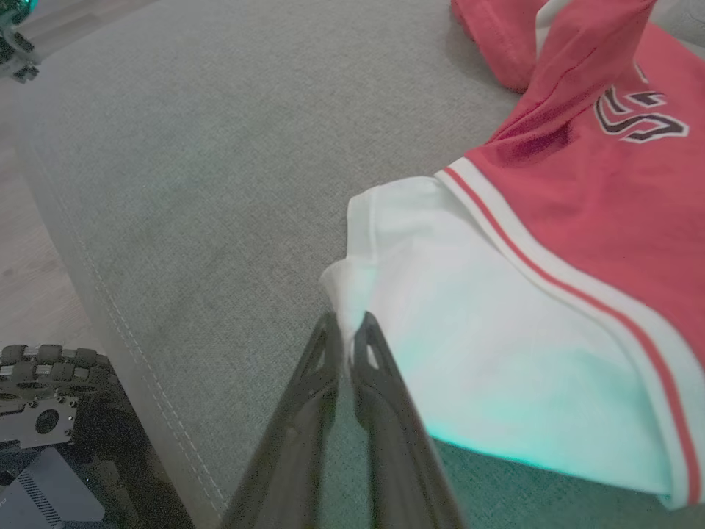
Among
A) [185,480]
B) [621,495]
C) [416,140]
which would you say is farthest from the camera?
[416,140]

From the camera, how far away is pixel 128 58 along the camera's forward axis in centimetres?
34.4

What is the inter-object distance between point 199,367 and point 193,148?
0.527 feet

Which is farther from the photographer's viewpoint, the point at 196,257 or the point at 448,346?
the point at 196,257

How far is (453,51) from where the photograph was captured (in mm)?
296

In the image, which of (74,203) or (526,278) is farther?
(74,203)

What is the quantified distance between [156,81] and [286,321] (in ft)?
0.867

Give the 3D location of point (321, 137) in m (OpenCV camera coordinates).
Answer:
(-0.021, -0.083, 0.244)

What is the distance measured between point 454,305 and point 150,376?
0.148m

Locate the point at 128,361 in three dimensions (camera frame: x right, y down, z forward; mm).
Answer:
(-116, 50, 178)

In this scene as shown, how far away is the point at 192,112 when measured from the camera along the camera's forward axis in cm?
27.7

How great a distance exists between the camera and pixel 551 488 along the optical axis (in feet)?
0.411

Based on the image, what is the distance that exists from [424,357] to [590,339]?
57mm

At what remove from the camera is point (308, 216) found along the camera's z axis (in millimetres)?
208

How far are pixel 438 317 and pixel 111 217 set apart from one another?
21.9 cm

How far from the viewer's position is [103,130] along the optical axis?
28.4cm

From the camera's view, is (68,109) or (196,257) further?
(68,109)

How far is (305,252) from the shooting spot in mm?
195

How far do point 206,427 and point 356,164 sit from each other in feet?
0.545

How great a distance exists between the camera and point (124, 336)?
0.612ft

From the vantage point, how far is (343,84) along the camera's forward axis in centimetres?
27.7

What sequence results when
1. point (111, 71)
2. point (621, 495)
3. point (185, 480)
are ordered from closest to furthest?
point (621, 495) → point (185, 480) → point (111, 71)

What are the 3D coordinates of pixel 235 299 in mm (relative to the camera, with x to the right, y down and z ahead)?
(-61, 18, 185)
